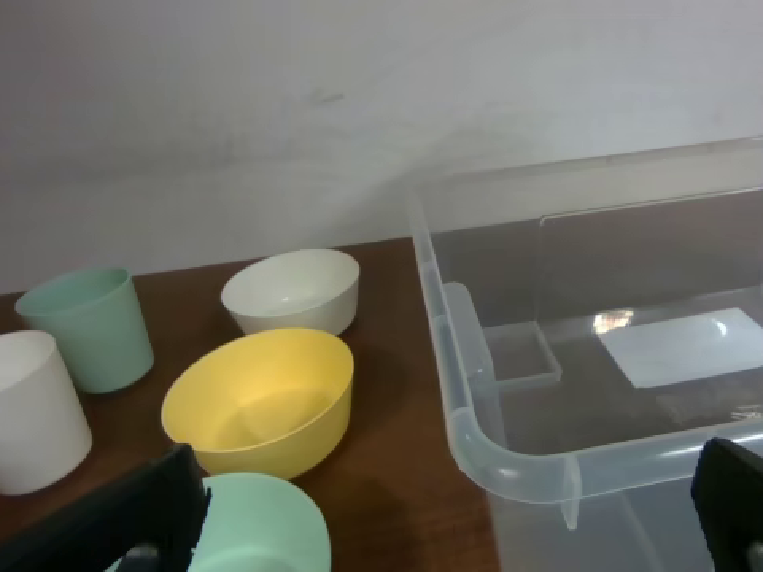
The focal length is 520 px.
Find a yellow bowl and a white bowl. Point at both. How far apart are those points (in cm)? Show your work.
Yellow bowl: at (256, 404), depth ≈ 37.2 cm
White bowl: at (291, 291), depth ≈ 49.8 cm
Offset in the image plane ≈ 8.2 cm
Depth offset = 49.8 - 37.2 = 12.6 cm
Total distance = √(offset in the image plane² + depth offset²) = √(8.2² + 12.6²) = 15.0 cm
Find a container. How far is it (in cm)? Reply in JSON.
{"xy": [16, 429], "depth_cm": 30.4}
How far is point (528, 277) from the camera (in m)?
0.41
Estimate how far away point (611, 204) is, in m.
0.39
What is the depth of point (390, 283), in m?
0.53
